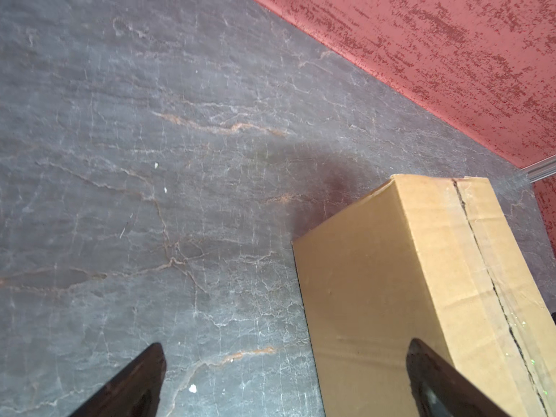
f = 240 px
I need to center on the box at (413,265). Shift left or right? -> right
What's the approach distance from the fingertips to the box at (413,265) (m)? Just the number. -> 0.065
